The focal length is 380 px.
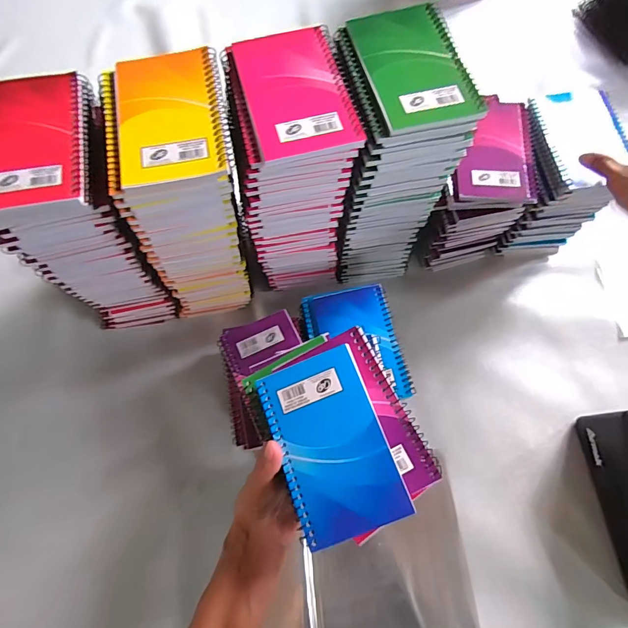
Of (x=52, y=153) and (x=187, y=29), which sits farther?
(x=187, y=29)

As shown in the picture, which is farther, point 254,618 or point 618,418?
point 618,418

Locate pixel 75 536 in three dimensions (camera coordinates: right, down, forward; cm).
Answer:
(-31.1, 29.1, 49.6)

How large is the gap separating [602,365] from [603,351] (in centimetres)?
2.1

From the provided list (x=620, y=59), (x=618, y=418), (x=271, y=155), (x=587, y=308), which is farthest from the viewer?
(x=620, y=59)

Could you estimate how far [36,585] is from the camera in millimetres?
492

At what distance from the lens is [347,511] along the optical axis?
0.278 meters

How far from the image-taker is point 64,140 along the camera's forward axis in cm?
30.7

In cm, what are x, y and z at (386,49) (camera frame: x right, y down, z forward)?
(6.3, -22.9, 33.0)

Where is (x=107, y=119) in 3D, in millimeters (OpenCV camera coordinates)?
(-172, -162, 317)

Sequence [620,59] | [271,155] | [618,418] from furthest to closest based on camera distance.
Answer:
[620,59], [618,418], [271,155]

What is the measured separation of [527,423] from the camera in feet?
1.603

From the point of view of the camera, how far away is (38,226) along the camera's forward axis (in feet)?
1.062

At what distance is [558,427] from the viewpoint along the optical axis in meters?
0.484

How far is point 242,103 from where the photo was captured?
12.59 inches

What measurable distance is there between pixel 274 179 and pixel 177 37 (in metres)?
0.613

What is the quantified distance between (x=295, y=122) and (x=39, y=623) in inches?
25.85

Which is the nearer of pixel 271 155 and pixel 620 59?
pixel 271 155

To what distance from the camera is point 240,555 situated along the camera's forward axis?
323 millimetres

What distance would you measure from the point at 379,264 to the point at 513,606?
42.3cm

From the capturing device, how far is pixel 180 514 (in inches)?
18.24

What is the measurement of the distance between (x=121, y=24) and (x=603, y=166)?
890mm

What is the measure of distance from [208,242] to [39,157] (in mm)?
148
